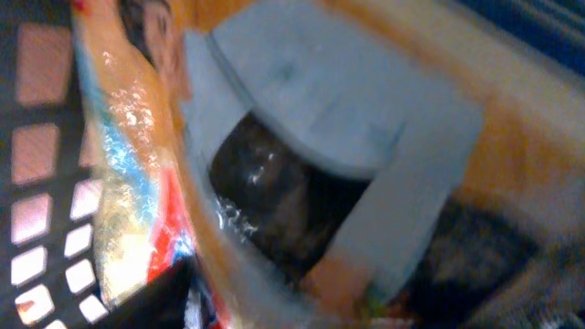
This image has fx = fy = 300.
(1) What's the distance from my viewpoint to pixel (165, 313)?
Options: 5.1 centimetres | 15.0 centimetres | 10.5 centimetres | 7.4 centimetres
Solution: 7.4 centimetres
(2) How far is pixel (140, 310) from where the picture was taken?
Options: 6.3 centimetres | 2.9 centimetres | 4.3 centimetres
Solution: 6.3 centimetres
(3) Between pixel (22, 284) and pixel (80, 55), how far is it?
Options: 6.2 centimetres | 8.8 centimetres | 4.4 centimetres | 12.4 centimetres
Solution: 12.4 centimetres
